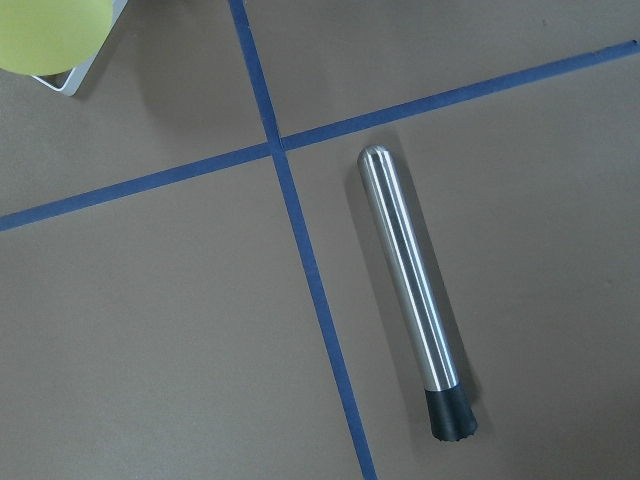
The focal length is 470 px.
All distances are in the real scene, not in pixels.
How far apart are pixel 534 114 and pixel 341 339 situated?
212 mm

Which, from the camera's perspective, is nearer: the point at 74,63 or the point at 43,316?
the point at 74,63

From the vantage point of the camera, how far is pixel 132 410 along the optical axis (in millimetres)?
339

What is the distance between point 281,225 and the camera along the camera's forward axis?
1.091 ft

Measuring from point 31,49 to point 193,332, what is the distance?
200 mm

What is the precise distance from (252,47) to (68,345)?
25.0cm

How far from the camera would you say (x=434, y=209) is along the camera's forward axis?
333mm

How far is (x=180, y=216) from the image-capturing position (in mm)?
331

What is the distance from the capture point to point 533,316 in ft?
1.112

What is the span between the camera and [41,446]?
0.340m

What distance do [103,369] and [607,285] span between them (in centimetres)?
37.2

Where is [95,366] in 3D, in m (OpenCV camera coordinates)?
(-0.163, 0.090, 0.337)

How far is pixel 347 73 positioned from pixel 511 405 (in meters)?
0.269

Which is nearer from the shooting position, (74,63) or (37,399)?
(74,63)

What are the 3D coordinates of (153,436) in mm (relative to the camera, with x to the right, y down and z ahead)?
(-123, 142, 341)

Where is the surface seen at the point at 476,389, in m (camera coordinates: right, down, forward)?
(0.115, 0.108, 0.342)

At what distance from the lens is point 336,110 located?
0.328 m

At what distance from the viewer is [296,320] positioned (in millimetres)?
337

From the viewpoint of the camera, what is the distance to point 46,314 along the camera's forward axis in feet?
1.096

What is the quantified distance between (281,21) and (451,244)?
0.648 feet
